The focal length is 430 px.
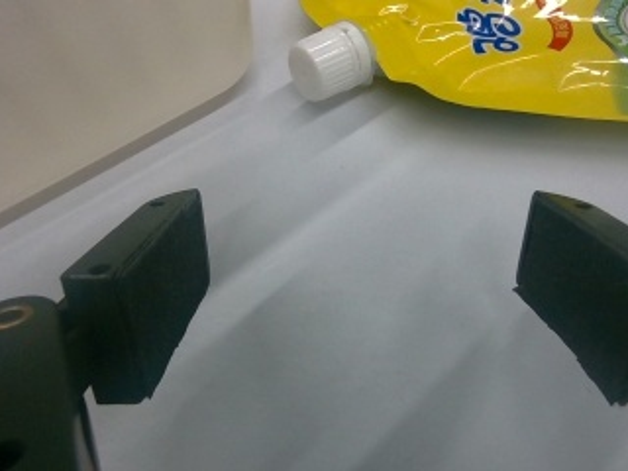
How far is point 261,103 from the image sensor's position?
0.151m

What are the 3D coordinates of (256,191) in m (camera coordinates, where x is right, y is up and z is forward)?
(-0.017, 0.013, 0.130)

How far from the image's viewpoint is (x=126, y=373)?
0.074m

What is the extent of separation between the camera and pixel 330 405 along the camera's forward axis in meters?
0.099

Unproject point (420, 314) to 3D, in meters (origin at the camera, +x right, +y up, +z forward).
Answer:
(0.028, -0.021, 0.109)

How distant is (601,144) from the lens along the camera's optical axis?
5.31 inches

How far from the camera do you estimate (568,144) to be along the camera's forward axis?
135 mm

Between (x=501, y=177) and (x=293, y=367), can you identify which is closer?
(x=293, y=367)

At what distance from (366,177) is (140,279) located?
7.8 cm

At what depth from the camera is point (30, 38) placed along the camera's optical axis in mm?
105

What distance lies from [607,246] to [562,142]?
0.077 m

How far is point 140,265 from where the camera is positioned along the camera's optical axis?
74mm

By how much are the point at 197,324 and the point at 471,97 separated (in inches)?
4.12

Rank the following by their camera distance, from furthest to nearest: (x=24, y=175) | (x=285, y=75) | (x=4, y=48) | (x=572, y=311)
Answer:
(x=285, y=75)
(x=24, y=175)
(x=4, y=48)
(x=572, y=311)

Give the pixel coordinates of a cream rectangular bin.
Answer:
[69,89]

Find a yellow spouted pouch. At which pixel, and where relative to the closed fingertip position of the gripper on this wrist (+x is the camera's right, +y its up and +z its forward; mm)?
[550, 53], offset (66, 54, 26)

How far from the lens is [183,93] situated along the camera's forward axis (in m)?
0.143

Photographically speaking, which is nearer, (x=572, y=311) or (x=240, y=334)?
(x=572, y=311)

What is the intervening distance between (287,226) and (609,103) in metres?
0.105
